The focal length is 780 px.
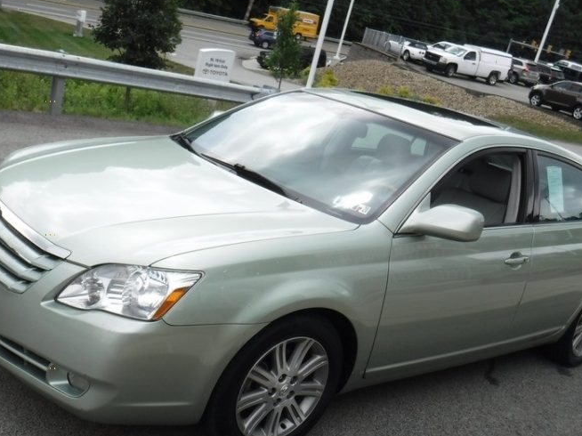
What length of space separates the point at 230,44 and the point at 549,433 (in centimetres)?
4993

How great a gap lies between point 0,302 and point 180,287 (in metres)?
0.84

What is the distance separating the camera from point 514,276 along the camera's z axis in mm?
4700

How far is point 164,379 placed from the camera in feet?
10.7

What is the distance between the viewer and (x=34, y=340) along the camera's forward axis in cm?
326

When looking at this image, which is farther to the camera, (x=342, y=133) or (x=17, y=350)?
(x=342, y=133)

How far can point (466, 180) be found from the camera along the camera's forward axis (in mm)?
4567

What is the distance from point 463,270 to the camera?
433 cm

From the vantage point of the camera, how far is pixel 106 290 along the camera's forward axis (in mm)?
3232

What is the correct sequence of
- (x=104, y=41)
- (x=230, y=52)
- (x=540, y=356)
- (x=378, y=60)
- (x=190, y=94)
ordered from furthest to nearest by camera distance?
(x=378, y=60) > (x=104, y=41) > (x=230, y=52) > (x=190, y=94) > (x=540, y=356)

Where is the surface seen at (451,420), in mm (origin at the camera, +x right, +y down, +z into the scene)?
(958, 1207, 4612)

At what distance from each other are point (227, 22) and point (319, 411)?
2663 inches

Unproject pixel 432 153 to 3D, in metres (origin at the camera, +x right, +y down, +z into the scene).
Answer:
(0.81, -0.37, 4.45)

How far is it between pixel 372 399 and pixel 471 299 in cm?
85

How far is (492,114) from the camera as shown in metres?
33.1

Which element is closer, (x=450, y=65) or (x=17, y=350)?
(x=17, y=350)

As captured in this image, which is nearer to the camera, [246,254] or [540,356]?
[246,254]

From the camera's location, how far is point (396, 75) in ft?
124

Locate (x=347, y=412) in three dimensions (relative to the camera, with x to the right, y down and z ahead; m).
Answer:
(0.32, 1.11, 4.42)

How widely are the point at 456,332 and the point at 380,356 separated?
61 cm

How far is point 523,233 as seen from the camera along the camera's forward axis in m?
4.79

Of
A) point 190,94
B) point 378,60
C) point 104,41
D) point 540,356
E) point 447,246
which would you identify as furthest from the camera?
point 378,60

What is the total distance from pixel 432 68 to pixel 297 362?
46805mm
